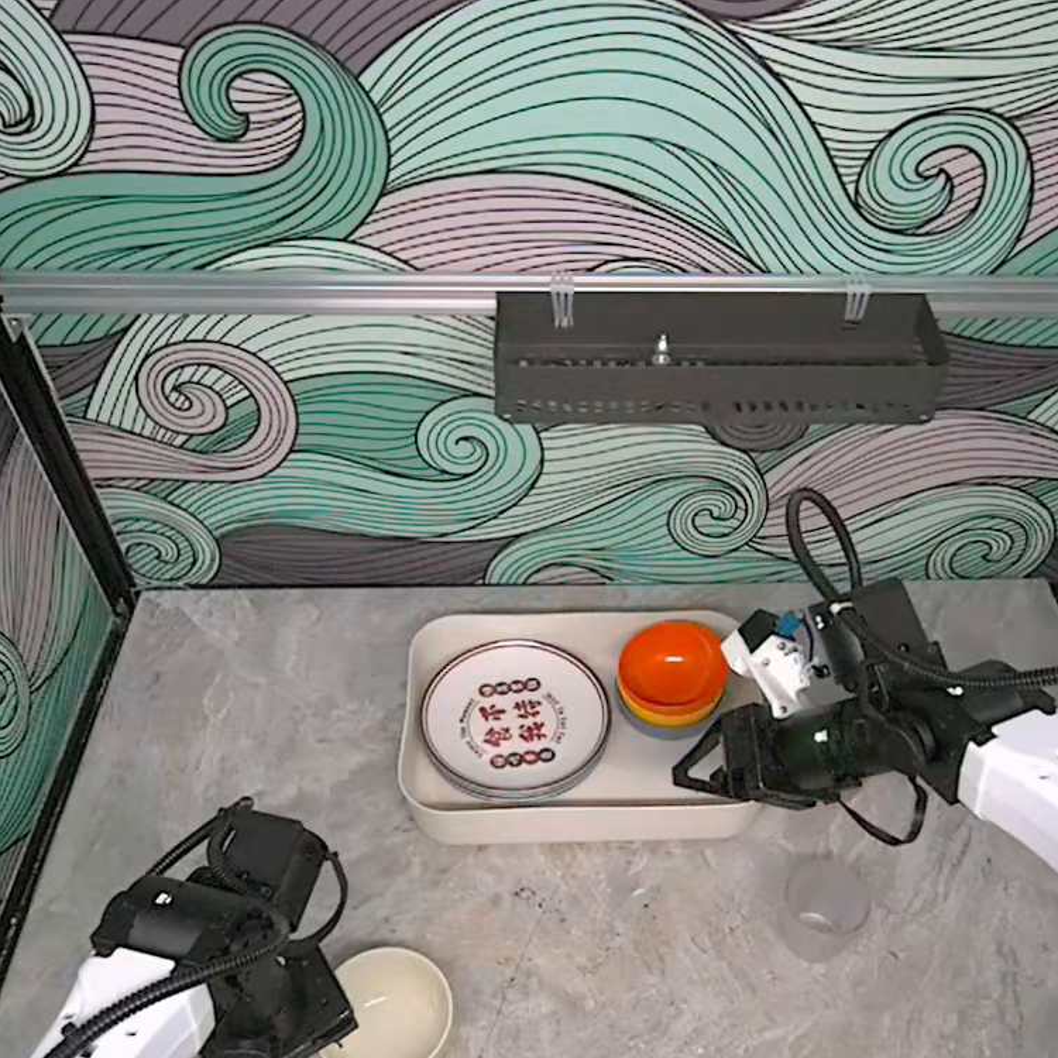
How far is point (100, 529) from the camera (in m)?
1.204
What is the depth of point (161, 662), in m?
1.175
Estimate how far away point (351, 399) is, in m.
1.101
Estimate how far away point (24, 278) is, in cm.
96.8
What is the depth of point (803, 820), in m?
1.047
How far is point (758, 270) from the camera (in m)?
0.988
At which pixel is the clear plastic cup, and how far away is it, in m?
(823, 913), 0.965 m
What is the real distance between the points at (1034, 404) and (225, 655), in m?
0.944
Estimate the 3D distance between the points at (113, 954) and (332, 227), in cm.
70.2
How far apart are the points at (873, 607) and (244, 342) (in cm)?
71.6
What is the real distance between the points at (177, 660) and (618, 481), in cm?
54.9
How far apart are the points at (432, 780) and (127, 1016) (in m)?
0.550
